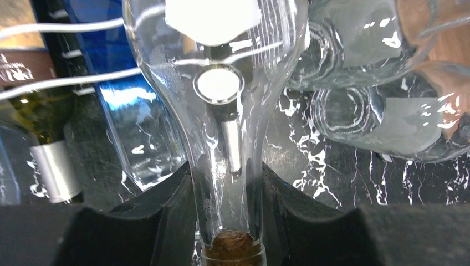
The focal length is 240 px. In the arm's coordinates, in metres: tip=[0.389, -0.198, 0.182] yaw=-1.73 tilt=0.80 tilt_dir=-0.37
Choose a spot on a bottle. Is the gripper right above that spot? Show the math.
Bottle: pixel (36, 113)
Going straight down, the gripper lands at: (226, 163)
Error right in the image ~ -0.153 m
Error up in the image ~ 0.029 m
Image right, in the arm's axes = (cos(yaw), sin(yaw)) = (cos(-1.73), sin(-1.73)) = (-0.159, -0.987)
Image up, in the arm's axes = (-sin(yaw), cos(yaw)) = (0.987, -0.159)
Move = error right * image right + error up * image up = -0.153 * (-0.159, -0.987) + 0.029 * (0.987, -0.159) = (0.053, 0.146) m
New position = tip + move = (0.389, -0.198) + (0.053, 0.146) = (0.442, -0.052) m
Distance to move = sqrt(0.053**2 + 0.146**2) = 0.155 m
Lined up (within 0.02 m)? 0.155 >= 0.02, so no
